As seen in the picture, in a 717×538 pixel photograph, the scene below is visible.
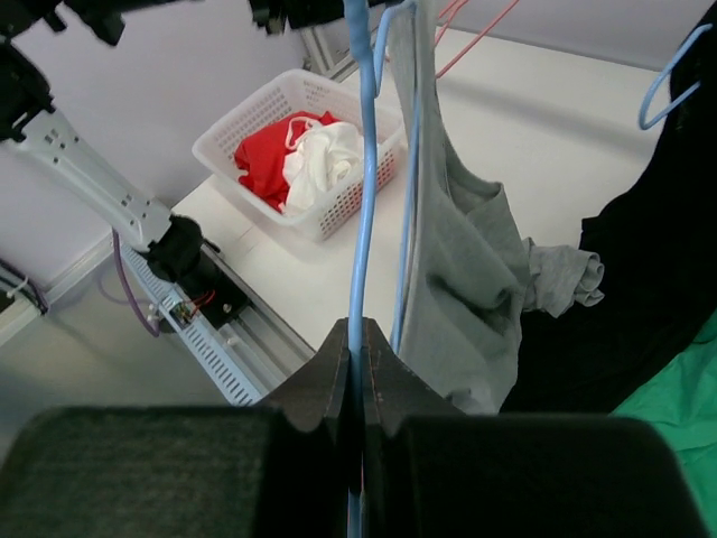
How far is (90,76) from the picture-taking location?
2.376 ft

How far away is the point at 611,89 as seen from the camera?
2.358 ft

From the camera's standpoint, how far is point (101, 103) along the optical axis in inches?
29.73

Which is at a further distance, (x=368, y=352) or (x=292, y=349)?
(x=292, y=349)

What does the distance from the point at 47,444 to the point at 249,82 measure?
993 mm

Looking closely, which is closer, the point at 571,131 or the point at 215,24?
the point at 571,131

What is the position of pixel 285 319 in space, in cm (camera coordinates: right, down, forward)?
(-11.1, 6.7, 65.0)

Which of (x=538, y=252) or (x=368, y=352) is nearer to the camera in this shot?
(x=368, y=352)

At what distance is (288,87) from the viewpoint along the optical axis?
2.782ft

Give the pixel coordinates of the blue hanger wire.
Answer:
(361, 235)

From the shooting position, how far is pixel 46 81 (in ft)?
1.52

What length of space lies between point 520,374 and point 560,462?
1.638ft

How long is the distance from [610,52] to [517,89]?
0.17 m

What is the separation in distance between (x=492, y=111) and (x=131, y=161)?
0.68 metres

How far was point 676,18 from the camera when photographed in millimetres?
669

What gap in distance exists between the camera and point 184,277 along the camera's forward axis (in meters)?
0.66

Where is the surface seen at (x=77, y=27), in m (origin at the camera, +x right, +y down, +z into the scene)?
(-0.444, -0.389, 0.681)

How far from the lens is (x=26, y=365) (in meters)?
0.76
